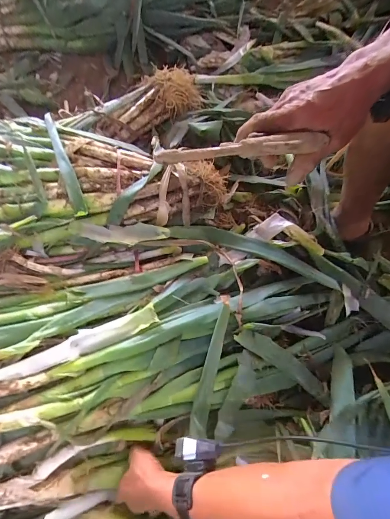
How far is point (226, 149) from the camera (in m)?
0.255
